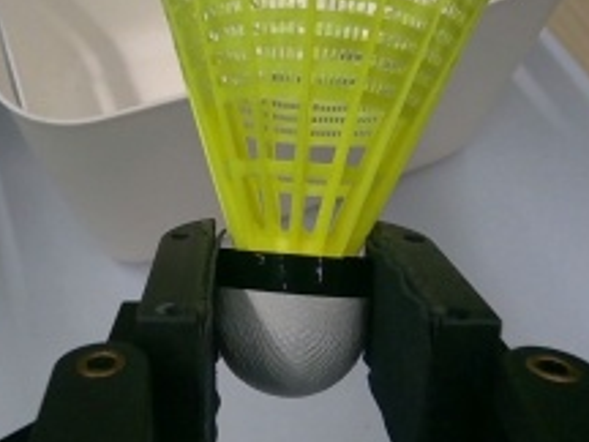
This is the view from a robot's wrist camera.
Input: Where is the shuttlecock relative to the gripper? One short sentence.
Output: The shuttlecock is held between the two gripper jaws.
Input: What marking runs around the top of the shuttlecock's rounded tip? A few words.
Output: A dark band
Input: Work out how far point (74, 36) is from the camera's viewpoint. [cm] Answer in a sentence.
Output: I'd estimate 37.2 cm.
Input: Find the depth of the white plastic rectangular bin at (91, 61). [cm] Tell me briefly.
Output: 38.1 cm.
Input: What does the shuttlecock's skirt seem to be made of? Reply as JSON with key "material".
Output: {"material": "plastic"}
